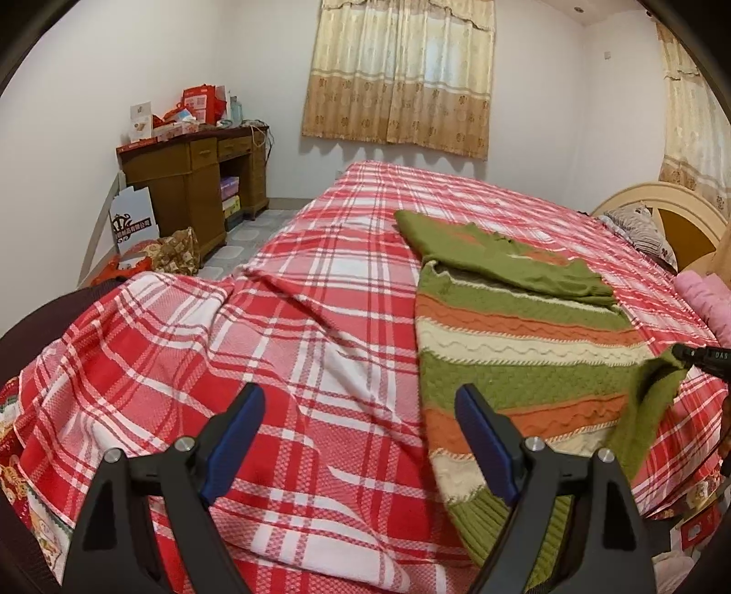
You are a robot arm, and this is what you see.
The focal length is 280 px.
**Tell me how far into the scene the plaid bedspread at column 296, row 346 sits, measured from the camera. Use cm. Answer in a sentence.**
The plaid bedspread at column 296, row 346 sits about 23.9 cm away.

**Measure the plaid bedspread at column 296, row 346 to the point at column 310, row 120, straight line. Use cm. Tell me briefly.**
Straight line: 225.1 cm.

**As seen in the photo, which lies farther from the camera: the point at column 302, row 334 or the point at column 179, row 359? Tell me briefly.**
The point at column 302, row 334, by depth.

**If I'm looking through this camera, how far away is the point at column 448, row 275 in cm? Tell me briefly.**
Estimated at 33.2 cm.

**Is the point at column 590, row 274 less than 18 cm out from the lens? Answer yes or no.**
no

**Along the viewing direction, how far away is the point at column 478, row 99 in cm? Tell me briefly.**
Somewhere near 157.9 cm.

